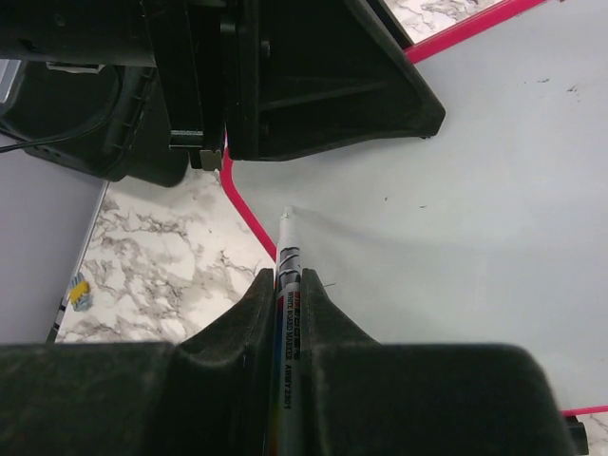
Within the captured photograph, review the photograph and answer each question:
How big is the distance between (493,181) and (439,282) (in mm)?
64

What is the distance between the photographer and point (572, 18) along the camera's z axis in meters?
0.127

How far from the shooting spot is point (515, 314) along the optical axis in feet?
0.699

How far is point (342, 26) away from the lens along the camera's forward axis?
113 mm

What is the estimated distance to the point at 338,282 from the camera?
213mm

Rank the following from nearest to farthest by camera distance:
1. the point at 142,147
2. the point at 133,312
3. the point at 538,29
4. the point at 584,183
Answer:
the point at 538,29 → the point at 584,183 → the point at 142,147 → the point at 133,312

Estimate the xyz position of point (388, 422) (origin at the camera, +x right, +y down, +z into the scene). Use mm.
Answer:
(7, 17, 34)

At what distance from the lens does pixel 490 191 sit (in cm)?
17.0

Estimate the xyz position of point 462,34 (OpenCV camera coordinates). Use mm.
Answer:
(56, -71, 133)

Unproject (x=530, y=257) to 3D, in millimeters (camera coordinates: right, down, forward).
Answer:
(114, 14, 188)

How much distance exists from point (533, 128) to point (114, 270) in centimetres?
52.9

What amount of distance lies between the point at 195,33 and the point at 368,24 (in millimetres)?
51

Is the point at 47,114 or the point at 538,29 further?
the point at 47,114

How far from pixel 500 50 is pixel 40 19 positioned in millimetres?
147

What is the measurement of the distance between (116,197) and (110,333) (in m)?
0.196

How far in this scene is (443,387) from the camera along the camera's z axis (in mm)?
35

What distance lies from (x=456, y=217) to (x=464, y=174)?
2.3cm

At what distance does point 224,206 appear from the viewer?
45.9 centimetres

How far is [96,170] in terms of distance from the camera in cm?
39.5

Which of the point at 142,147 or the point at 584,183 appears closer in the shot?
the point at 584,183

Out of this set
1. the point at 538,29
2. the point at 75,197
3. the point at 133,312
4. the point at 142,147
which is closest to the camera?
the point at 538,29

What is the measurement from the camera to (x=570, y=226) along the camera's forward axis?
0.575 feet

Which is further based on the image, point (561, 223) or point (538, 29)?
point (561, 223)
